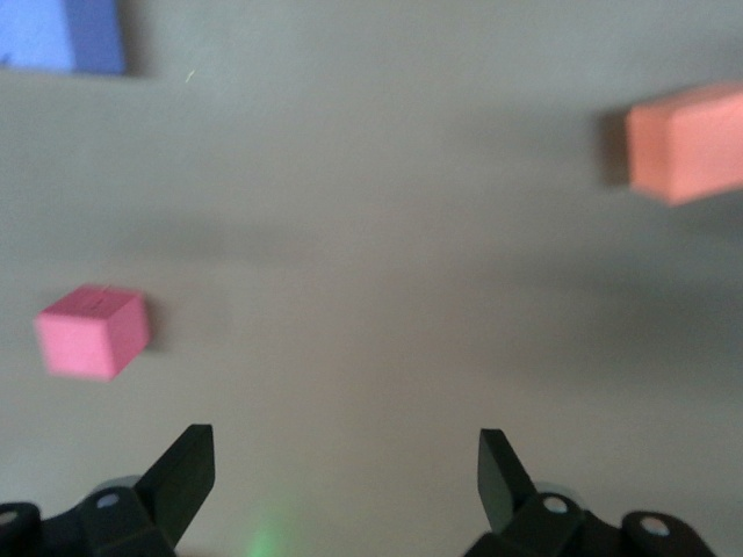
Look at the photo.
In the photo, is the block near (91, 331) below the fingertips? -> no
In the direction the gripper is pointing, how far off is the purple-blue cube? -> around 144 millimetres
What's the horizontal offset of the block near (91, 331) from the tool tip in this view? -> left by 233 millimetres
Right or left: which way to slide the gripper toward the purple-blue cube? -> left
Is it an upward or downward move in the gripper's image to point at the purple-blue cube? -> up
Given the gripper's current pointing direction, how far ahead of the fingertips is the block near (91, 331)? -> around 218 millimetres
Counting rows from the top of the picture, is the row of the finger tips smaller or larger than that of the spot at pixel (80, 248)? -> larger
